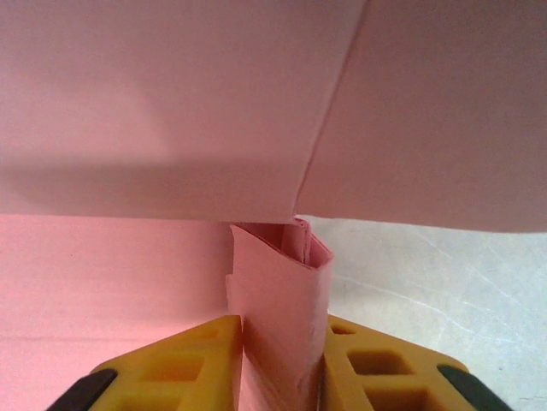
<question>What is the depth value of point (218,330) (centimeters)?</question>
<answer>Point (218,330) sits about 8.0 centimeters away.</answer>
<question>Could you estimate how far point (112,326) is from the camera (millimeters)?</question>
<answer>Roughly 106 millimeters.</answer>
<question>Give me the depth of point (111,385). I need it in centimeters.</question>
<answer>It's roughly 5.9 centimeters from the lens.</answer>
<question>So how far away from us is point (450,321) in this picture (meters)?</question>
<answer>0.116 meters or so.</answer>
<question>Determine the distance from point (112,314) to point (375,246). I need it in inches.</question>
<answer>Somewhere around 3.4 inches.</answer>
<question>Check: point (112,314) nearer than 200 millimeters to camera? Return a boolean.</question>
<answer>true</answer>
